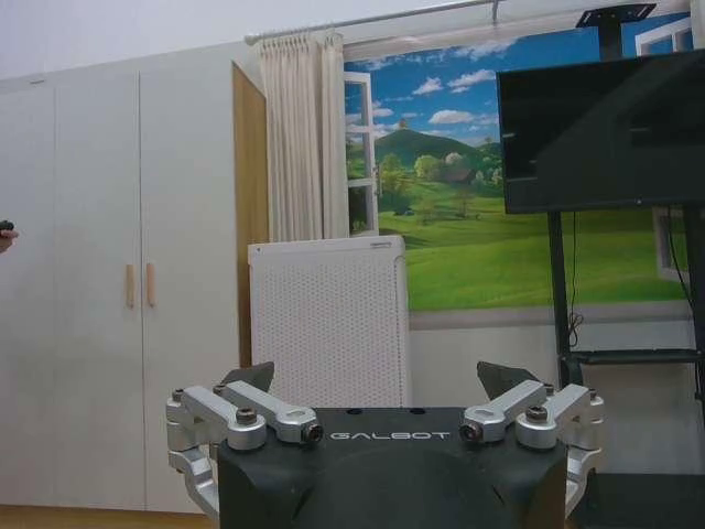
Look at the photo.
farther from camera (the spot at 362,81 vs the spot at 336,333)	the spot at 362,81
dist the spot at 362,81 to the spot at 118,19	5 feet
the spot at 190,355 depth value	5 feet
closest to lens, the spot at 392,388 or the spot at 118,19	the spot at 392,388
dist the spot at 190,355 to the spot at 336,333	2 feet
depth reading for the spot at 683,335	6 feet
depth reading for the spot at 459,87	6 feet
